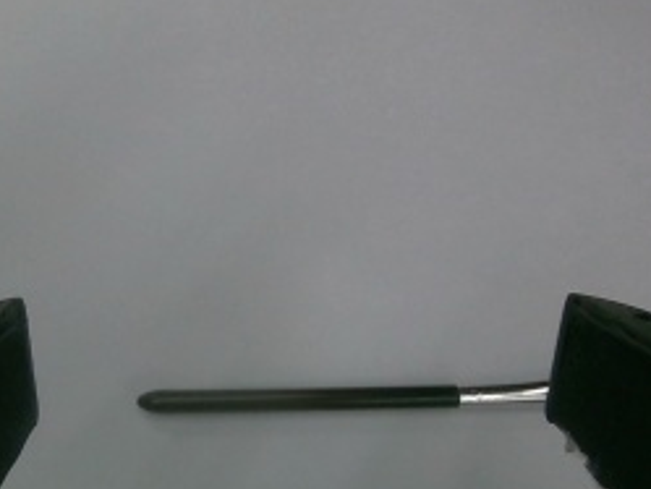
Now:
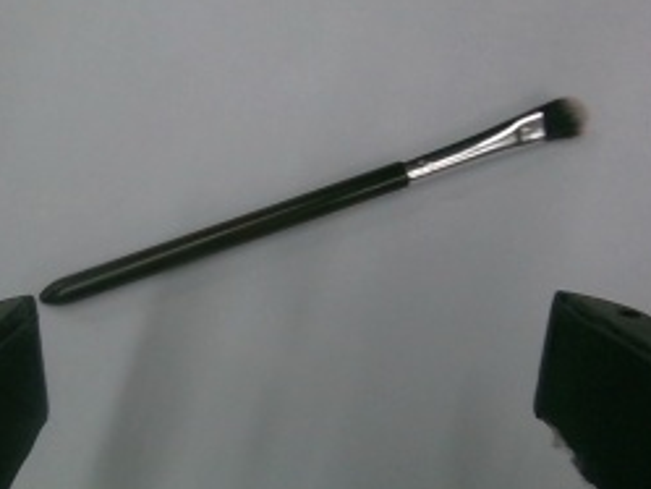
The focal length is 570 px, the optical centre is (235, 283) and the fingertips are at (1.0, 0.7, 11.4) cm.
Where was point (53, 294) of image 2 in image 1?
[148, 401]
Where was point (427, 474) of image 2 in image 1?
out of view
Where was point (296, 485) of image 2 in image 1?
out of view
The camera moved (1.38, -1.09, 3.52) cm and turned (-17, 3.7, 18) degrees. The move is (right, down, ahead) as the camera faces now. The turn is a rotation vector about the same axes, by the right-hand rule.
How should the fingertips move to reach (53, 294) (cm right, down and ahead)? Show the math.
In image 1: (148, 401)
Lens distortion: small
Without the rotation = (148, 401) rotated by (17, -3.7, -18) degrees = (127, 260)
Disparity in x = 127 − 53 = 74 px
Pixels from centre = 127 − 235 = -108 px
Depth = (focal length × move right − pixels from centre × move ahead) / disparity = (570 × 1.38 − (-108) × 3.52) / 74 = (786.6 − (-380.16)) / 74 = 1166.76 / 74 = 15.8 cm
Right of the camera = (x − centre x) × depth / focal length = (53 − 235) × 15.8 / 570 = -5.0 cm
Down from the camera = (y − centre y) × depth / focal length = (294 − 283) × 15.8 / 570 = 0.3 cm
Offset = (right, down, depth) − fingertips = (-5.0, 0.3, 15.8) − (1.0, 0.7, 11.4) = (-6.0, -0.4, 4.4) cm
Would closing now pinch that exact spot? no
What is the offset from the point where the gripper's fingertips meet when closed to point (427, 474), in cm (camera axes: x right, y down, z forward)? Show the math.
In image 1: out of view, so can't triangulate
Estimated depth ≈ 15.6 cm
Right of the camera = (x − centre x) × depth / focal length = (427 − 235) × 15.6 / 570 = 5.3 cm
Down from the camera = (y − centre y) × depth / focal length = (474 − 283) × 15.6 / 570 = 5.2 cm
Offset = (right, down, depth) − fingertips = (5.3, 5.2, 15.6) − (1.0, 0.7, 11.4) = (4.3, 4.5, 4.2) cm
Would closing now pinch that exact spot? no
